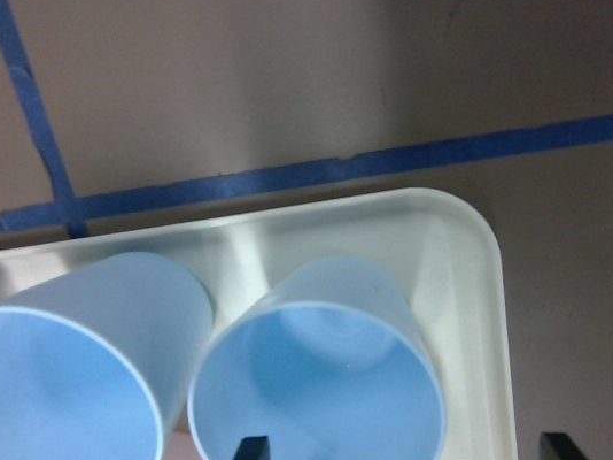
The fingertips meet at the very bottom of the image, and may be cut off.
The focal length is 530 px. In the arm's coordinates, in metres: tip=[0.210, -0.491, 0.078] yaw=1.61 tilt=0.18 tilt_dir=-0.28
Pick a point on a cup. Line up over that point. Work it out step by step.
Cup: at (68, 442)
Going straight down, the gripper lands at: (400, 351)
Gap right in the image ≈ -0.118 m
Gap up in the image ≈ -0.010 m
Image right, in the arm's axes = (cos(yaw), sin(yaw)) = (cos(1.61), sin(1.61)) = (-0.039, 0.999)
Image up, in the arm's axes = (-sin(yaw), cos(yaw)) = (-0.999, -0.039)
Move = gap right · image right + gap up · image up = -0.118 · (-0.039, 0.999) + (-0.010) · (-0.999, -0.039) = (0.015, -0.117) m
Goal = tip + move = (0.210, -0.491) + (0.015, -0.117) = (0.225, -0.608) m
Length of the move = √(0.015² + (-0.117)²) = 0.118 m
Lined up already (within 0.02 m)? 0.118 ≥ 0.02, so no
